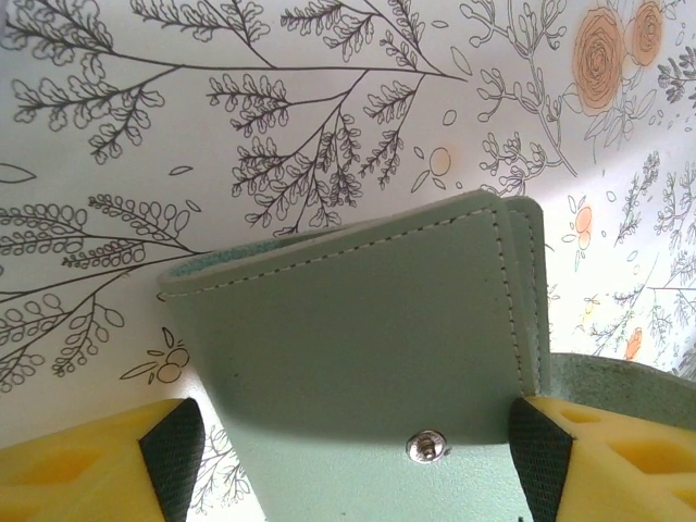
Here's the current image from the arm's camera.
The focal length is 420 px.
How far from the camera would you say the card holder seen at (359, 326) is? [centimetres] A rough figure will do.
9
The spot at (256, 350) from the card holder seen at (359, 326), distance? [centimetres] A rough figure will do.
2
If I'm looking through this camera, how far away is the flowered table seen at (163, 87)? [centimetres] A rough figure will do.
9
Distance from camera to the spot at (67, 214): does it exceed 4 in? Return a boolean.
False
